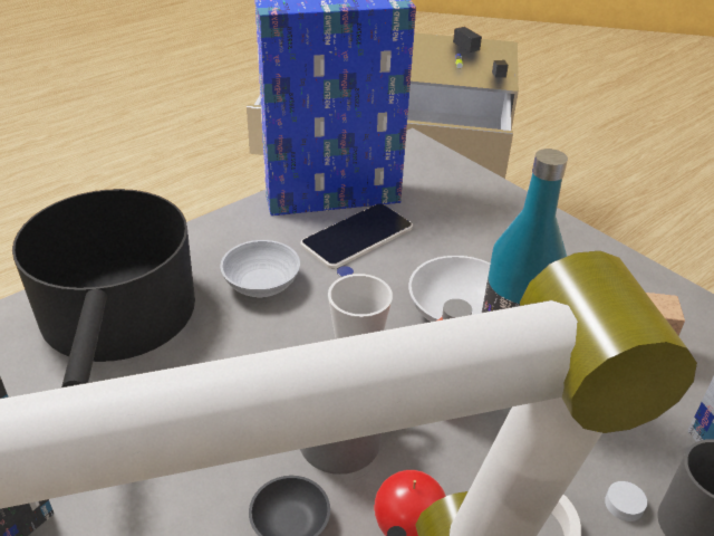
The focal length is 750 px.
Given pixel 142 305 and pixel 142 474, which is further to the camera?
pixel 142 305

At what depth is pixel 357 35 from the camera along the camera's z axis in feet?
3.220

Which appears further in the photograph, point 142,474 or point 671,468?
point 671,468

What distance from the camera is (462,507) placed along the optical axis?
511 mm

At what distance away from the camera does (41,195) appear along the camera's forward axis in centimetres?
229.6

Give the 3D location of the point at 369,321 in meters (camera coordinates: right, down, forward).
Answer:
(0.014, 0.060, 0.845)

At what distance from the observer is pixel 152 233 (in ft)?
3.290

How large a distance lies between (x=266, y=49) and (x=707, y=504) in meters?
0.718

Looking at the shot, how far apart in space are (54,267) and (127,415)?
686mm

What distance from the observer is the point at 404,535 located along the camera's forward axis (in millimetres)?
381

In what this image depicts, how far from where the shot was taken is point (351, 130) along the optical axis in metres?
1.068

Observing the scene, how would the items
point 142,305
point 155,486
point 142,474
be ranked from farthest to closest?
point 142,305 → point 155,486 → point 142,474

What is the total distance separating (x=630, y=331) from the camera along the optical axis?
1.211ft

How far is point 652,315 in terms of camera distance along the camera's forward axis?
382 mm

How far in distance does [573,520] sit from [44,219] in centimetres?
70.2

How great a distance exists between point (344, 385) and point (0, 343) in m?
0.690

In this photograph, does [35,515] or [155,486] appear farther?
[155,486]

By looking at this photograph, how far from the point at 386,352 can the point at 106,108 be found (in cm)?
262.1

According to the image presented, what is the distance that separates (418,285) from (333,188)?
9.11 inches

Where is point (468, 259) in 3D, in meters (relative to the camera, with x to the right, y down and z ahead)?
(0.148, -0.011, 1.004)

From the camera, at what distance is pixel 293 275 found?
3.180ft

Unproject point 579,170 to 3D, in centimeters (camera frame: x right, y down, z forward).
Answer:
(74.3, -32.6, 250.6)

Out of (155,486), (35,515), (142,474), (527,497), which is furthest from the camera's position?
(155,486)
